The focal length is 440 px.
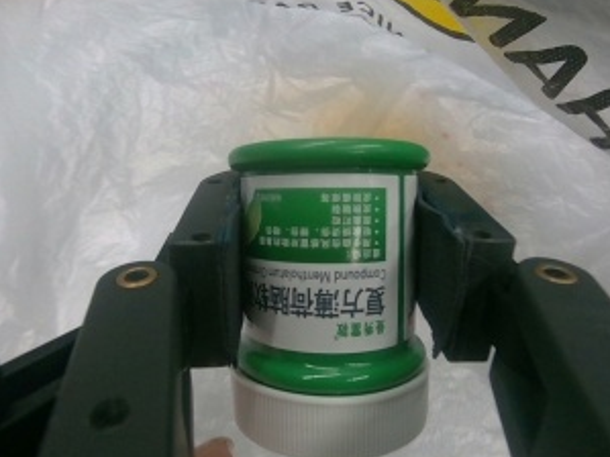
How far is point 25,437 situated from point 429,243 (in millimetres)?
77

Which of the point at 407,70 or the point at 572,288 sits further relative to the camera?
the point at 407,70

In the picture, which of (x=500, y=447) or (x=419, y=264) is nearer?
(x=419, y=264)

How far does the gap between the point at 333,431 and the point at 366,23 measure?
311mm

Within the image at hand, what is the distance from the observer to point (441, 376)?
178mm

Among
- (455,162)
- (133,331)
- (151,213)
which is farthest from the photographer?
(455,162)

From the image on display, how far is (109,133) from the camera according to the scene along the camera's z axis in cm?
23.2

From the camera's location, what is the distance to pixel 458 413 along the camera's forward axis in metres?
0.170

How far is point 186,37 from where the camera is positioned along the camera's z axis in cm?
29.0

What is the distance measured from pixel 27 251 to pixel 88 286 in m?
0.032

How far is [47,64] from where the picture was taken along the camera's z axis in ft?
0.832

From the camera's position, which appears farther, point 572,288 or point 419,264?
point 419,264

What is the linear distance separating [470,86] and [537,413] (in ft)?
0.910

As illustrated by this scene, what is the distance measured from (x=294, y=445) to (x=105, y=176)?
0.579 ft

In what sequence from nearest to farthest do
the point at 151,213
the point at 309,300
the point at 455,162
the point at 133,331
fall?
the point at 133,331
the point at 309,300
the point at 151,213
the point at 455,162

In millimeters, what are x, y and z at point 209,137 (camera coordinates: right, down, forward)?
(-52, -49, 242)

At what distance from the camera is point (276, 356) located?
0.293 feet

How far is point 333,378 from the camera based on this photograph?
0.083 meters

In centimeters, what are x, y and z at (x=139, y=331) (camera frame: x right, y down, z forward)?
(-2.3, 1.4, 6.1)

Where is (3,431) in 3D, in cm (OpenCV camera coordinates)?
(-4.1, 2.8, 5.9)

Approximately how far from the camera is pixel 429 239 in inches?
3.65

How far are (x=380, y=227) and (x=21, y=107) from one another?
0.749 feet

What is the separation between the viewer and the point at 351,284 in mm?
86
